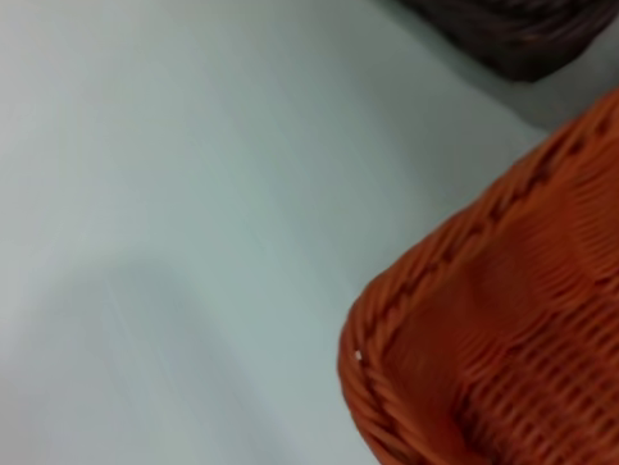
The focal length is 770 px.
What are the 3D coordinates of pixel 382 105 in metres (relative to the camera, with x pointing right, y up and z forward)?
(0.033, 0.058, 0.354)

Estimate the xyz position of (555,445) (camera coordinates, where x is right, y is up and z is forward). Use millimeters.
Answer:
(88, -77, 274)

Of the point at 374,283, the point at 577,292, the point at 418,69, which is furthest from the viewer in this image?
the point at 418,69

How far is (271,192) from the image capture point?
1.150 ft

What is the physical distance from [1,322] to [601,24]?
0.909 ft

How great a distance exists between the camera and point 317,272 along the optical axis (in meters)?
0.34

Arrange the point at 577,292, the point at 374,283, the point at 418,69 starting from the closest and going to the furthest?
the point at 374,283 < the point at 577,292 < the point at 418,69

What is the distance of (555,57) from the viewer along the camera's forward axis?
1.033ft

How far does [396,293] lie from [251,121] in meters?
0.16

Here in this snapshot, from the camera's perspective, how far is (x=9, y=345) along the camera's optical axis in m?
0.35

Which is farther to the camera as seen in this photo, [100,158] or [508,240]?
[100,158]

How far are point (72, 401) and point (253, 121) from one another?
147 mm

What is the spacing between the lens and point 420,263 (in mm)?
231

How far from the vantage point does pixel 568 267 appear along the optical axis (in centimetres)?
27.8

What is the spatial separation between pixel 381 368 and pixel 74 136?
0.23 meters

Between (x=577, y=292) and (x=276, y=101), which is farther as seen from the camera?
(x=276, y=101)

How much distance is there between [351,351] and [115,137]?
0.20 metres

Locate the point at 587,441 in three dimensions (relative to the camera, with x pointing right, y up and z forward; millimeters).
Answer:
(99, -75, 272)

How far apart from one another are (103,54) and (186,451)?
0.650ft

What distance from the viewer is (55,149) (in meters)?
0.38

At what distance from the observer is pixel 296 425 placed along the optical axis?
31.5cm

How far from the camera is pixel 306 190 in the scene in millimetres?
348

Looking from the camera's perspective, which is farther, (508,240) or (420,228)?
(420,228)
